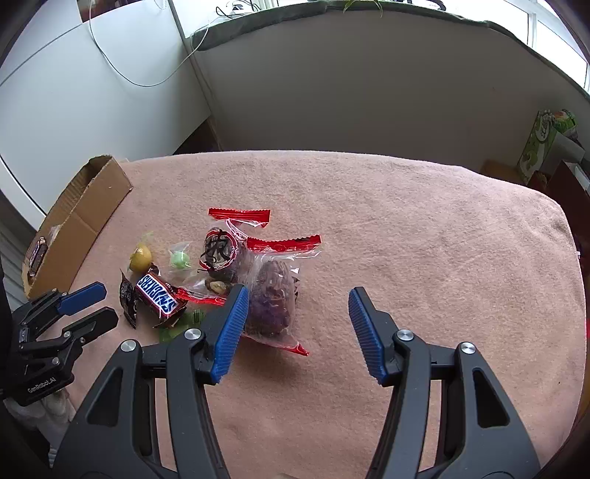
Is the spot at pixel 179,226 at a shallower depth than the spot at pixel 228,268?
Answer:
No.
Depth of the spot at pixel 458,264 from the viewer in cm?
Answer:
Around 14.2 cm.
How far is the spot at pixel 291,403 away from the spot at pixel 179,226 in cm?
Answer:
Around 19.3 cm.
